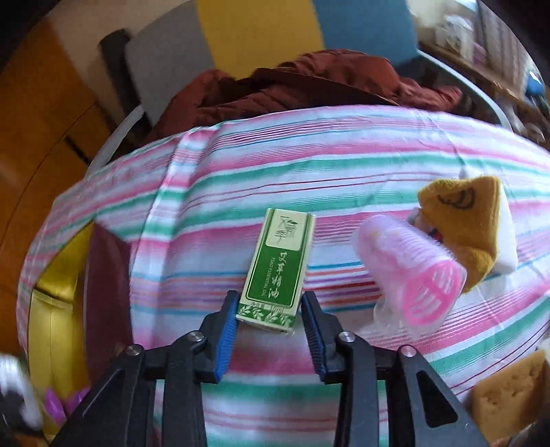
Query: Where in the image do you see the striped sheet, and how far from the camera (in centimetres)?
Result: (343,155), 18.4 cm
Query: Locate the small green essential-oil box with one point.
Result: (278,261)
Query: How far is the red-brown jacket at (309,79) from the surface at (327,127) in centimetres?
Result: Just about 15.3 cm.
